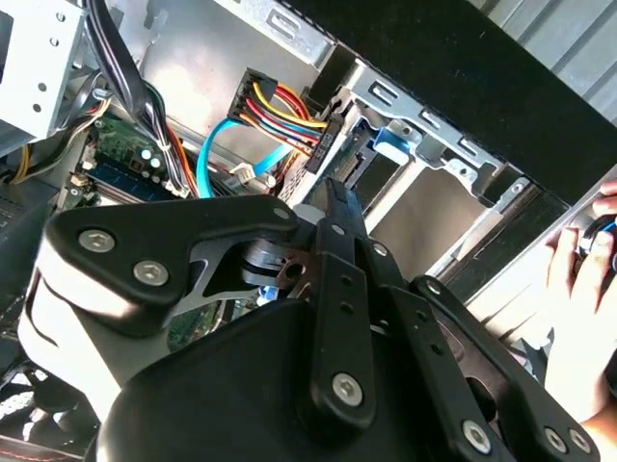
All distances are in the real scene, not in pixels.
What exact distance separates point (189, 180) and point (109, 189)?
8.4 centimetres

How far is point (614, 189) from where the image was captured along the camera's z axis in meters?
0.350

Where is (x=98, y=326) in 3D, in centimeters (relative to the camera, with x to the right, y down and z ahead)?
(-3.8, 1.8, 6.9)

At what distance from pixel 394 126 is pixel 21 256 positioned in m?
0.356

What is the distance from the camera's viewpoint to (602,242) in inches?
13.73

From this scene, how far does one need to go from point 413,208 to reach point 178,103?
212 millimetres

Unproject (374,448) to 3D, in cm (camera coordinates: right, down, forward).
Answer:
(1.1, 3.7, 6.4)

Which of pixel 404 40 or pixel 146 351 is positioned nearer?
pixel 146 351

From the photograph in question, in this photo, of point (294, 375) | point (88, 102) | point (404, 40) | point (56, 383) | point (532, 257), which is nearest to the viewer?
point (294, 375)

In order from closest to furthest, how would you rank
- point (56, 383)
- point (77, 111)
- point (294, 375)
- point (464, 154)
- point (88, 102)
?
point (294, 375) < point (464, 154) < point (77, 111) < point (88, 102) < point (56, 383)

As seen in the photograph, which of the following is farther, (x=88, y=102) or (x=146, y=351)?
(x=88, y=102)

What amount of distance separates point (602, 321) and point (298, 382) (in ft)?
1.402

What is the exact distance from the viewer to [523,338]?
46.9 centimetres

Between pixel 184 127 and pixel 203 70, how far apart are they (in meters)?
0.051

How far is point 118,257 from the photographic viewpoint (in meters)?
0.072

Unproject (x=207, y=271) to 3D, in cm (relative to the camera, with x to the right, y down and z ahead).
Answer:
(-2.5, 1.1, 9.7)

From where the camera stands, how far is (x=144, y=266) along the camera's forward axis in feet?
0.240

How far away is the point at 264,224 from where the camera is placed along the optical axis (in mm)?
105

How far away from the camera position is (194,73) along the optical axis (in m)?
0.309

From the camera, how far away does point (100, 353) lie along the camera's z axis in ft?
0.214

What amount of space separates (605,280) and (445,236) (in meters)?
0.232

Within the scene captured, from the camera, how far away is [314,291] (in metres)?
0.088
